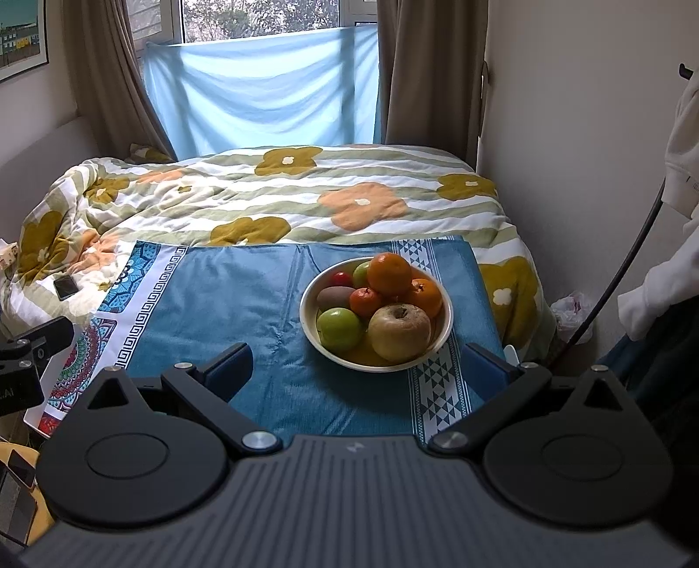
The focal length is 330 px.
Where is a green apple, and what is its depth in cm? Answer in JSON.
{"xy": [339, 326], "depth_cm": 37.6}
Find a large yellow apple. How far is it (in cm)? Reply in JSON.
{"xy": [400, 332], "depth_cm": 35.3}
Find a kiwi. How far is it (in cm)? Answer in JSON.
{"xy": [334, 296], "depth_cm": 42.9}
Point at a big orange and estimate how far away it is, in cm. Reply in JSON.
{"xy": [389, 273], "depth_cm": 39.9}
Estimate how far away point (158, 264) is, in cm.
54.1
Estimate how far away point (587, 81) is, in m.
0.63
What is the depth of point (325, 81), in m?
1.48
